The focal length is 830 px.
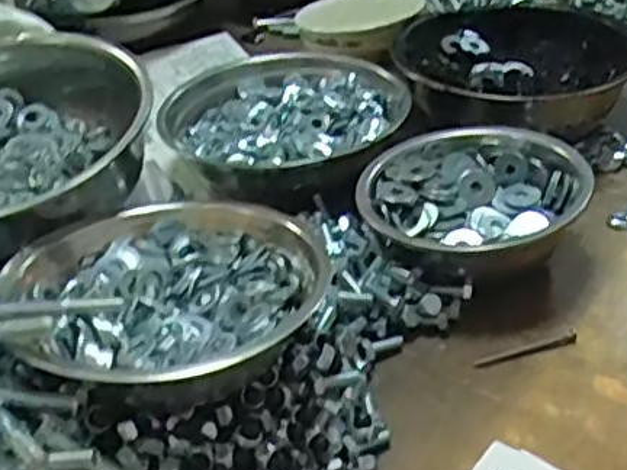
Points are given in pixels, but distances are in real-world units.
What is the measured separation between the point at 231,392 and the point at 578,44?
594 mm

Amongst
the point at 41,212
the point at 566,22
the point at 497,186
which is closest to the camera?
the point at 41,212

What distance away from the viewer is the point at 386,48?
0.870m

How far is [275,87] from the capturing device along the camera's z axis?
2.802ft

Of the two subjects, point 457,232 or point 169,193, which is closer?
point 457,232

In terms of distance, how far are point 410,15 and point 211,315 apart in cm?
53.7

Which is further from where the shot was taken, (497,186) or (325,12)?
(325,12)

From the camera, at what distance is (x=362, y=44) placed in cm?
88.2

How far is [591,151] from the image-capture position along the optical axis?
0.776 meters

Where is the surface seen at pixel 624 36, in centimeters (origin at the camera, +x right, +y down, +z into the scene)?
(31.7, -20.1, 83.2)

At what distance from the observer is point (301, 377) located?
50.9 centimetres

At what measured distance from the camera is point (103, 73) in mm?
632

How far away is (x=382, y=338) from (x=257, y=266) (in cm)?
10.7

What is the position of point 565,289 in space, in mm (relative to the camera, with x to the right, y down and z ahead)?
(193, 42, 621)

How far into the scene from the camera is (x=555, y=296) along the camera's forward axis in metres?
0.610

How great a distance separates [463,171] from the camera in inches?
26.28

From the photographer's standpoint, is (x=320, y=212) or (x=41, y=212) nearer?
(x=41, y=212)

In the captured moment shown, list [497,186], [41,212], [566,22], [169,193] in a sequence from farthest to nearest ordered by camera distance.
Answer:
1. [566,22]
2. [169,193]
3. [497,186]
4. [41,212]

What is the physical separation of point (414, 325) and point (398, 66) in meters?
0.303

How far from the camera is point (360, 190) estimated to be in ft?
2.156

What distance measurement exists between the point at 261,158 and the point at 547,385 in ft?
1.054

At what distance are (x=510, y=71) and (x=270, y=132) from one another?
0.772 ft

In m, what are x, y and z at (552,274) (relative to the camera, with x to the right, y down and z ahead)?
(0.192, 0.032, 0.652)
